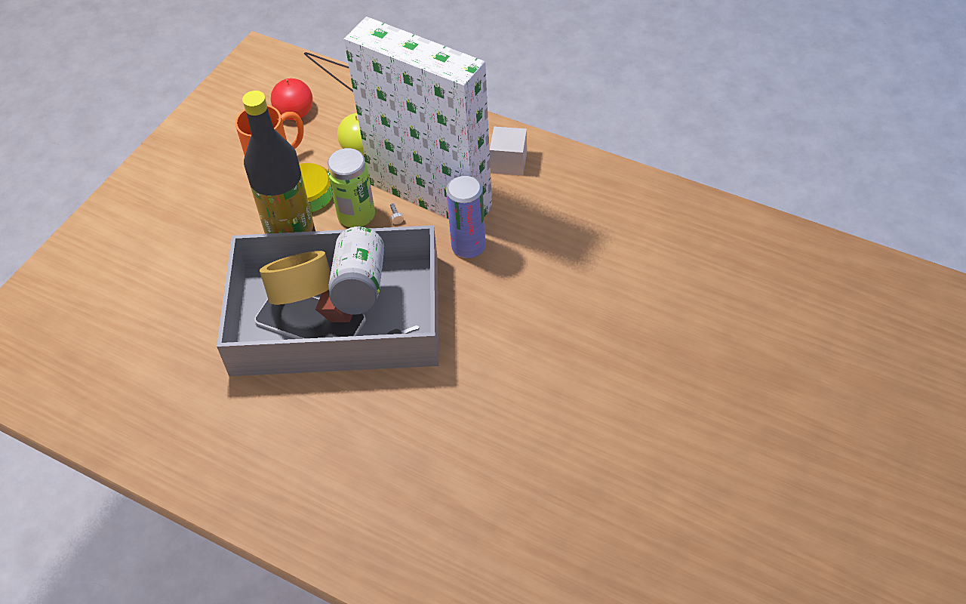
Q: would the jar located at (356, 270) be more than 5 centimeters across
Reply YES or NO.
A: YES
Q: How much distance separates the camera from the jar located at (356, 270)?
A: about 149 centimeters
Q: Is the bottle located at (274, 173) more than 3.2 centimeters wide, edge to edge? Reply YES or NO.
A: YES
